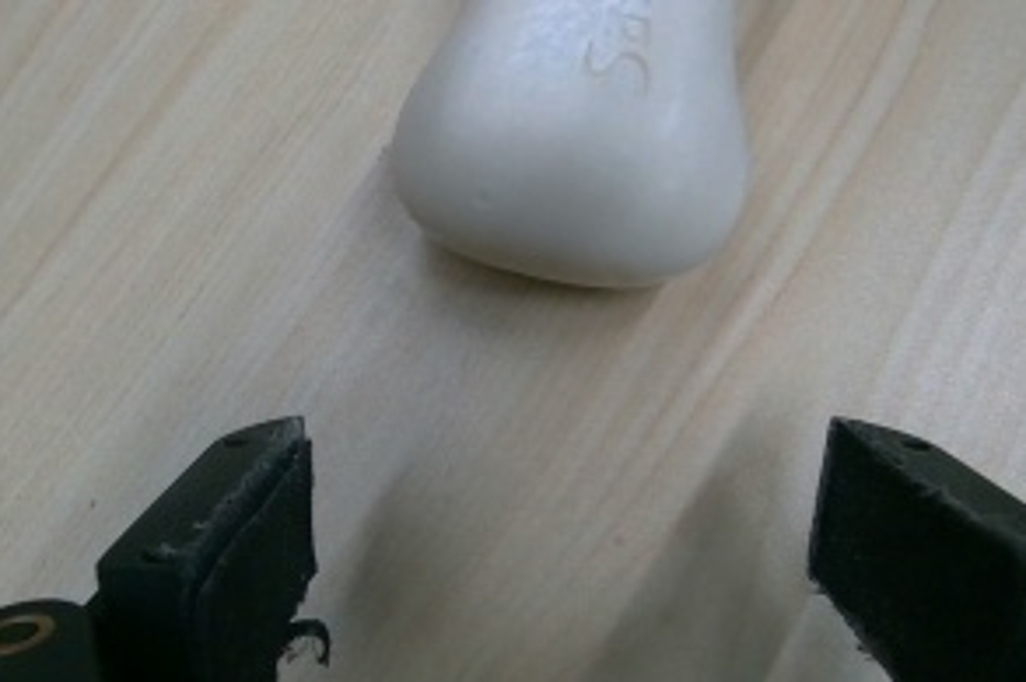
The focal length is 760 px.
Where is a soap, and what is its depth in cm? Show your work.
Location: (579, 145)
Edges: (393, 145), (744, 145)
Apparent size = 744 - 393 = 351 px
Real size ~ 4.9 cm
Distance from the camera = focal length * real size / apparent size = 760 * 4.9 / 351 = 10.6 cm
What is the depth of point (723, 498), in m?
0.120
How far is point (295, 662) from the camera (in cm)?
11.8
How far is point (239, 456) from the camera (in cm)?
8.4
